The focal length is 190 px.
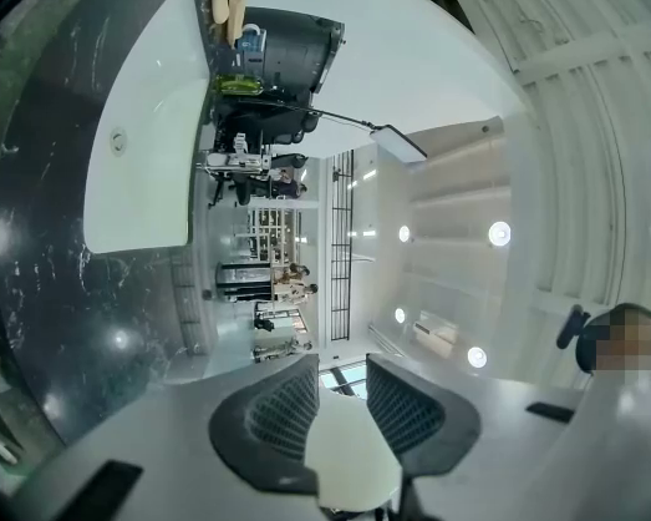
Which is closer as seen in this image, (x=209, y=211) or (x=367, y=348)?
(x=209, y=211)

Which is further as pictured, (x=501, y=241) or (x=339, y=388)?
(x=339, y=388)

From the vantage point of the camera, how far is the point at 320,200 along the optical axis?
5701mm

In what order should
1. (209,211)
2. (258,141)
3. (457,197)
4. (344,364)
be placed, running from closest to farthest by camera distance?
1. (258,141)
2. (209,211)
3. (457,197)
4. (344,364)

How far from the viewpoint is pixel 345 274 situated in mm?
6500

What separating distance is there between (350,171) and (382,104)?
4.081 metres

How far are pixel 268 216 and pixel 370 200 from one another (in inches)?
130.36

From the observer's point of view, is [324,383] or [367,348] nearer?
[324,383]

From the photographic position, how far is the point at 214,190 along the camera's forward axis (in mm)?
2301

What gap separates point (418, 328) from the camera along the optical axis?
536.0cm

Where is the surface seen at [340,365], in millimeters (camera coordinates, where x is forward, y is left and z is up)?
(6021, -471, -3665)

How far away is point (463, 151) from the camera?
3778 mm

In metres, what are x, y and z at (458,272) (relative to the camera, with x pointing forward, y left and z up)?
(4.168, -3.427, -0.310)

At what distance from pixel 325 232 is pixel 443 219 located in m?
3.569

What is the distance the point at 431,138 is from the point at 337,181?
10.661ft

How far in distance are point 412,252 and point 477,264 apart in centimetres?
220.7

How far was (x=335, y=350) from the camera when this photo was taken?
6464 millimetres

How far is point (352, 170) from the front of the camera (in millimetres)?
5918

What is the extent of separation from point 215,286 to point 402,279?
5.583 meters

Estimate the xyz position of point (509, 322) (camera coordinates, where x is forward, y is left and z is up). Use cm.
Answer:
(109.4, -150.3, -51.7)

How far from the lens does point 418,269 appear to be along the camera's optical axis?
5.450m

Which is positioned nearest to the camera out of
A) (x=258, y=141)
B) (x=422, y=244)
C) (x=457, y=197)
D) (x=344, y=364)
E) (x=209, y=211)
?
(x=258, y=141)

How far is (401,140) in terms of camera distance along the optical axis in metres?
1.143
